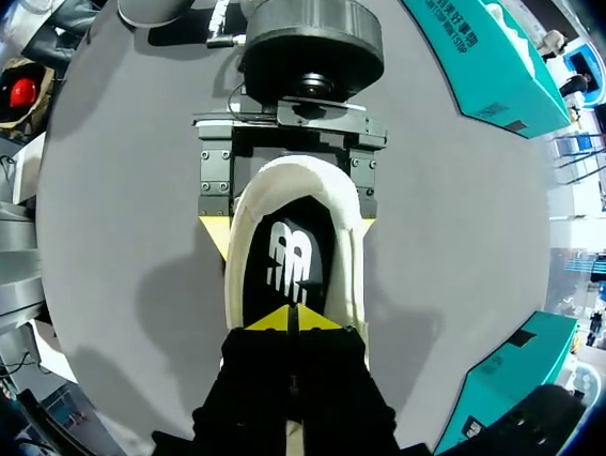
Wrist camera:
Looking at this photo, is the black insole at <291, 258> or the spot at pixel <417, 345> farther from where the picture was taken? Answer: The spot at pixel <417, 345> is deeper.
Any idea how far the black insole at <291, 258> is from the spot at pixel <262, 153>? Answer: I get 102 millimetres.
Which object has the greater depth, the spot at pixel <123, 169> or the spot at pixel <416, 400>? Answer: The spot at pixel <416, 400> is the farther one.
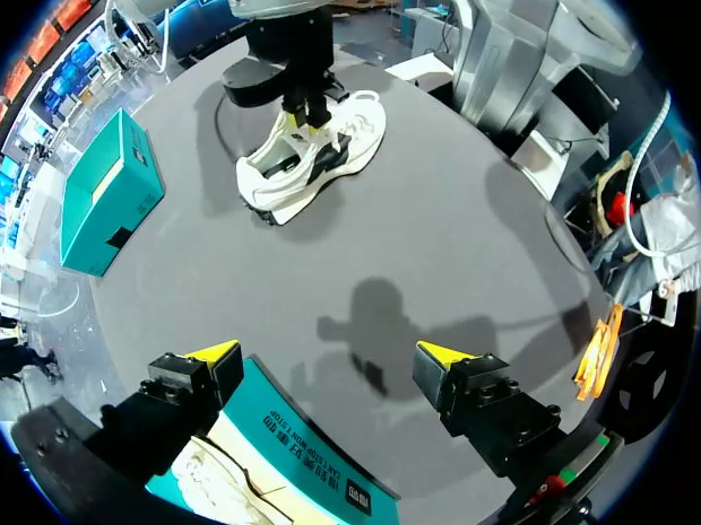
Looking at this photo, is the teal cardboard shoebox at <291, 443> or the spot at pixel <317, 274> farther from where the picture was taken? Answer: The spot at pixel <317, 274> is deeper.
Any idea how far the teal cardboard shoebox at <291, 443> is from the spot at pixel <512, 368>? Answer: I get 358 millimetres.
